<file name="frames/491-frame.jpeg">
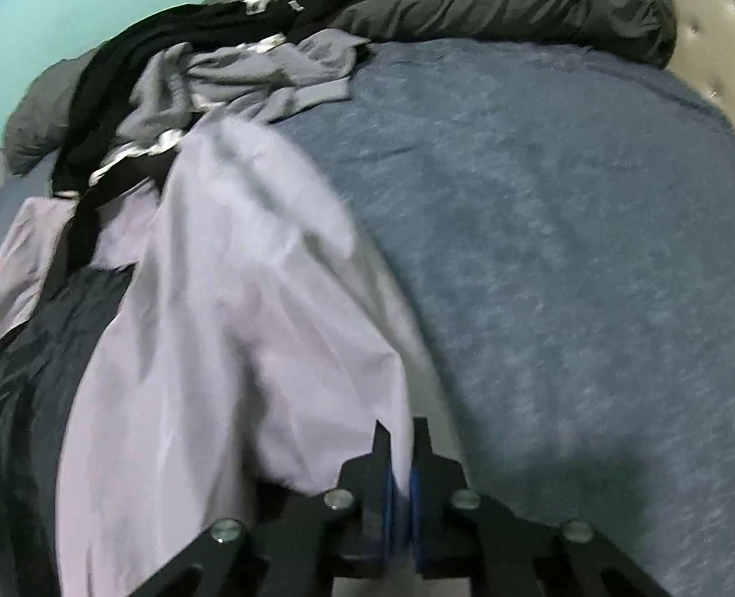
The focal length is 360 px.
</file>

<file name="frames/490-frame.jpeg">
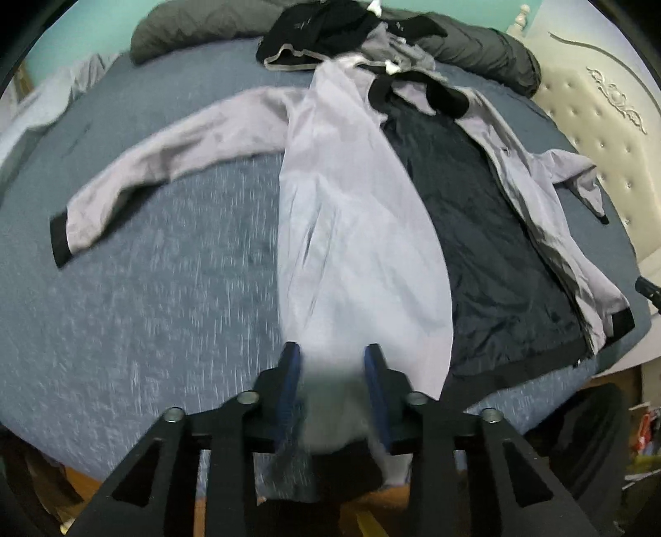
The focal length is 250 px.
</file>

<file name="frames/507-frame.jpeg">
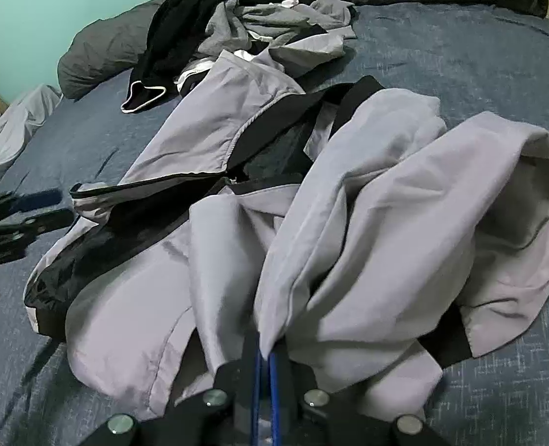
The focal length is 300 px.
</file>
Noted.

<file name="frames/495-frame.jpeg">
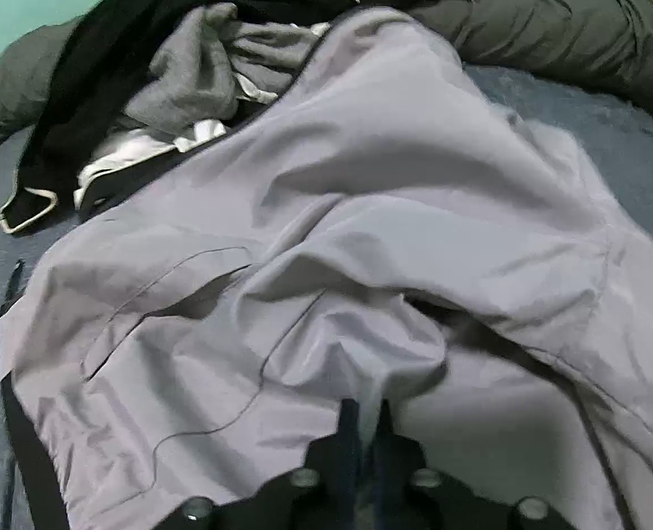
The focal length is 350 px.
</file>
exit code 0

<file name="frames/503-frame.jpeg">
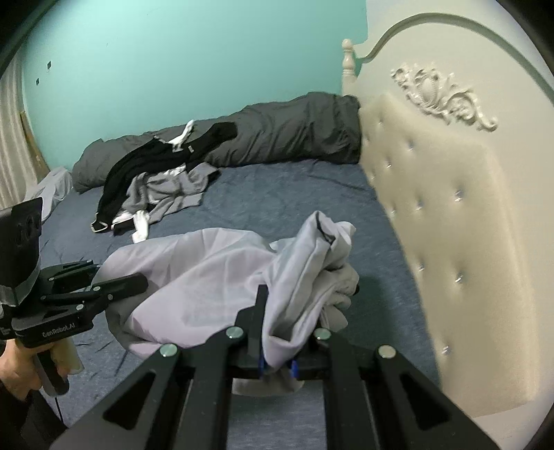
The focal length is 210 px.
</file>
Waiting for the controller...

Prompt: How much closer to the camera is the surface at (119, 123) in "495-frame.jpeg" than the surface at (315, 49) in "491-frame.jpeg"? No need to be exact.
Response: 19 cm.

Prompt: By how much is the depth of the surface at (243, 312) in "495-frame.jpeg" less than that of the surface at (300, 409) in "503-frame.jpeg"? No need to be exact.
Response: 12 cm.

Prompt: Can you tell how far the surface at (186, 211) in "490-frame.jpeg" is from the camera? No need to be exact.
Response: 26 cm.

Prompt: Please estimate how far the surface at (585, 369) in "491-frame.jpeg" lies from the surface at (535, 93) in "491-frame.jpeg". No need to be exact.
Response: 39 cm.

